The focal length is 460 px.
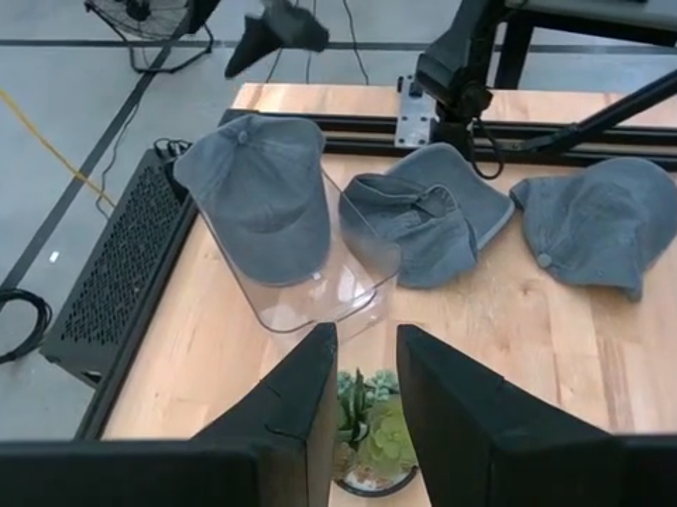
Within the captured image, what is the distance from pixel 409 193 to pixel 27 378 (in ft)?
4.92

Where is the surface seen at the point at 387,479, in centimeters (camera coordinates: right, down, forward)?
(4.3, 20.1, 40.3)

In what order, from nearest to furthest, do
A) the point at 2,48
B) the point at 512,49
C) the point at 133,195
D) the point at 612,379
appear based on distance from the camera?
the point at 612,379, the point at 512,49, the point at 133,195, the point at 2,48

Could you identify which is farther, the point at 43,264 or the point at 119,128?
the point at 119,128

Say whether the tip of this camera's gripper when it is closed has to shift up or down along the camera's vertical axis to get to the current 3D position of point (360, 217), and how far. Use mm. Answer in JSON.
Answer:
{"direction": "up", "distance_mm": 65}

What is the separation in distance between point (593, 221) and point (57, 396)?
1.57 metres

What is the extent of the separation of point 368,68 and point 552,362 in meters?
2.20

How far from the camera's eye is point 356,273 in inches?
23.76

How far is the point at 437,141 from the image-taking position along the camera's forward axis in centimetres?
71.0

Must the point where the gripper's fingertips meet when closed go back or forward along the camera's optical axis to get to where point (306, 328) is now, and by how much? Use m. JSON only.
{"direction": "forward", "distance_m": 0.452}

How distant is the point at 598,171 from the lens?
61.9 cm

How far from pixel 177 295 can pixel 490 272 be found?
16.17 inches

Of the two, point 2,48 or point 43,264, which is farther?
point 2,48

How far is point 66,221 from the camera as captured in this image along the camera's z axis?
6.304ft

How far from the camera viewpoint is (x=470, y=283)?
582mm

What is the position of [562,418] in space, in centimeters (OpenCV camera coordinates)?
(3.0, 2.2, 6.2)

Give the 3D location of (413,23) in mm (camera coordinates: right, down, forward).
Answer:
(432, -1327, 2653)

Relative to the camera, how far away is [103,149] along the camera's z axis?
7.248 ft

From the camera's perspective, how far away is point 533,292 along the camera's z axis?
0.57 metres

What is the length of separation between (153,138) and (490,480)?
243.9 centimetres

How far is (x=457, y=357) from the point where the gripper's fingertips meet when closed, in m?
0.03

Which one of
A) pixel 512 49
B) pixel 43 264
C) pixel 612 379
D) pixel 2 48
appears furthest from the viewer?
pixel 2 48

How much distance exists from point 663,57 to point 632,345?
242.3 cm

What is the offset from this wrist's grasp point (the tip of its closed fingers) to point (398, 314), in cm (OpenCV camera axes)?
(6.8, 5.5, 45.5)

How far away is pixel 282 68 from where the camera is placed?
2.46 m

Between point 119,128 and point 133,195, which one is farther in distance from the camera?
point 119,128

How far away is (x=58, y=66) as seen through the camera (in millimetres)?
2743
